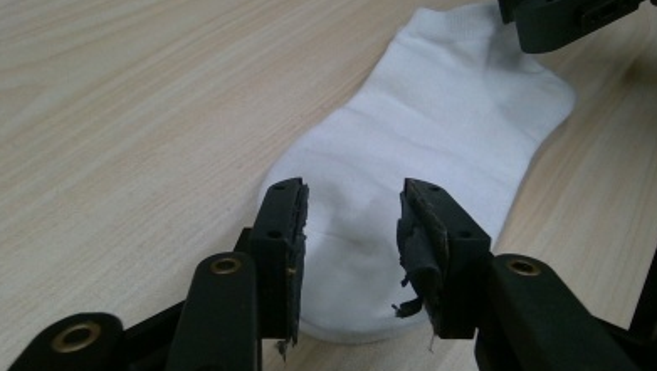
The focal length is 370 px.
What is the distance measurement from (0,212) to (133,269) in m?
0.051

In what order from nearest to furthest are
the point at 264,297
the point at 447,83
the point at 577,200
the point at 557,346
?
the point at 557,346 < the point at 264,297 < the point at 577,200 < the point at 447,83

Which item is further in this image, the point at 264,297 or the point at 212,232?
the point at 212,232

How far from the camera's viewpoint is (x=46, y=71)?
15.6 cm

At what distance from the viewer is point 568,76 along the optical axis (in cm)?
21.3

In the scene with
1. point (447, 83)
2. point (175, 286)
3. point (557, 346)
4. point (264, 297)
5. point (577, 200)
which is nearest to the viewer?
point (557, 346)

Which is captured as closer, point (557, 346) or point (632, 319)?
point (557, 346)

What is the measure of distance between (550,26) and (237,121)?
13.2cm

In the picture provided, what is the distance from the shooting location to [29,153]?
0.136 meters

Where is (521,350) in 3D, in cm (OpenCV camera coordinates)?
(3.0, 2.5, 5.5)

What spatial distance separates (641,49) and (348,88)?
0.207 m

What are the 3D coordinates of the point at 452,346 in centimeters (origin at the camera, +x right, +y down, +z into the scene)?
(4.3, 5.6, 12.5)

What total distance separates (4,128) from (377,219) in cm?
14.8

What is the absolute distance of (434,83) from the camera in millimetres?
187

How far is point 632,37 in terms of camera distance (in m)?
0.246

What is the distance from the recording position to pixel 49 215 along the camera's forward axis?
0.125 m

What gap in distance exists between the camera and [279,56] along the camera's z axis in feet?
0.603

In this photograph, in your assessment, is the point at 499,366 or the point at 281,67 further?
the point at 281,67

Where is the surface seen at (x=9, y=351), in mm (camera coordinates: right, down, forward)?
(-93, 49, 104)

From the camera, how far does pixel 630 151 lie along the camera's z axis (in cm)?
18.9

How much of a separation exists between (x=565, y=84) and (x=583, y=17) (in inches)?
2.86

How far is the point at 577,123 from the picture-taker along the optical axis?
19.3cm

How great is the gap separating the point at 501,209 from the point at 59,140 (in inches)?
7.15
